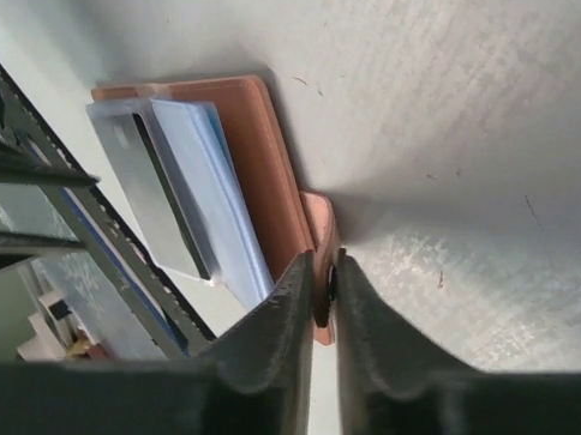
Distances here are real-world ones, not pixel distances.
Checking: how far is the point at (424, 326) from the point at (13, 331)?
roughly 2.195 m
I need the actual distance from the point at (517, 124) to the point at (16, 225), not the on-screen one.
My estimate is 0.875 m.
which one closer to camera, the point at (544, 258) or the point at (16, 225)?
Should be the point at (544, 258).
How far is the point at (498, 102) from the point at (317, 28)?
0.053 m or so.
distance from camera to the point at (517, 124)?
Around 0.103 m.
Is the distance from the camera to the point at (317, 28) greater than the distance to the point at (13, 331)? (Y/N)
N.
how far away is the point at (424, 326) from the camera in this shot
I'd say 0.161 m.
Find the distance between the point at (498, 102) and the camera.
The point at (498, 102) sits about 0.104 m away.
